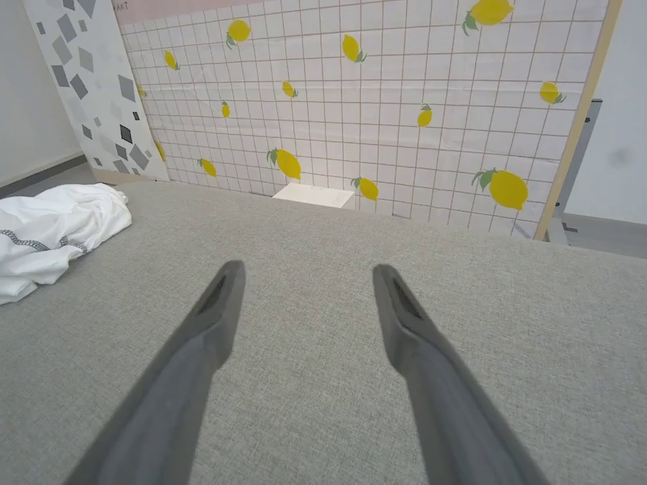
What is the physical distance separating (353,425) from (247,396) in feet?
0.221

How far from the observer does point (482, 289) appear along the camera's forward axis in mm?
285

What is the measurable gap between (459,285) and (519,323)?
5.3 centimetres

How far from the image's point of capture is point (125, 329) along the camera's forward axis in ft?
0.855

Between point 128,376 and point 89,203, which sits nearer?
point 128,376

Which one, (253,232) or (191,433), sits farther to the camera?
(253,232)

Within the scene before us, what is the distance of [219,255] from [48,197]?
29.5 centimetres

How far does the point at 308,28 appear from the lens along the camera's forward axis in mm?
782

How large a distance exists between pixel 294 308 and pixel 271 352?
0.150ft

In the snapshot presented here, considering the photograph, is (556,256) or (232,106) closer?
(556,256)

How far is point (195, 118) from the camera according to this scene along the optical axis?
3.504ft

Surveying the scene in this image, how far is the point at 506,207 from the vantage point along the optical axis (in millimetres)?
816

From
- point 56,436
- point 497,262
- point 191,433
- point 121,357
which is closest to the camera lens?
point 191,433

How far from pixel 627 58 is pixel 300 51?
2.360ft

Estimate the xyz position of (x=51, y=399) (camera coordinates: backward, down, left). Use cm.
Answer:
(-21.1, 11.0, 18.8)

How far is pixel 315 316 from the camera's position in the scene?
0.859 ft

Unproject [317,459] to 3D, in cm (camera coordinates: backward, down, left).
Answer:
(-17.7, 11.6, 0.3)

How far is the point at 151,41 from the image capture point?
0.976 metres

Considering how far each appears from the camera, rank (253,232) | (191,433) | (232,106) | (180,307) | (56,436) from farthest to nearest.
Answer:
(232,106) → (253,232) → (180,307) → (56,436) → (191,433)

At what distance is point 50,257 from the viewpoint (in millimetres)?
307

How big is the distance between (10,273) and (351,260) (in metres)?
0.325

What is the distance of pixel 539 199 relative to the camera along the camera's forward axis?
77.5cm

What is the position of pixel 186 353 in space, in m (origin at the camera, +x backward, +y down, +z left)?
(-0.074, 0.026, 0.031)
